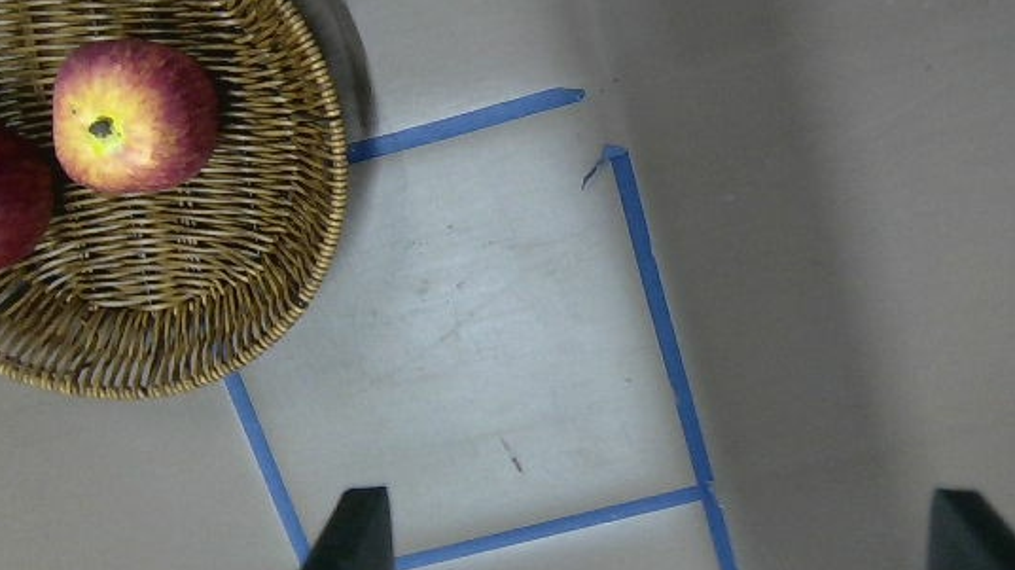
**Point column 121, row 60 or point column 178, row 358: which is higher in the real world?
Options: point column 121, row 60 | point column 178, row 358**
point column 121, row 60

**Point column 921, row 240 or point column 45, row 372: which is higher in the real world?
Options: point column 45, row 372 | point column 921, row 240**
point column 45, row 372

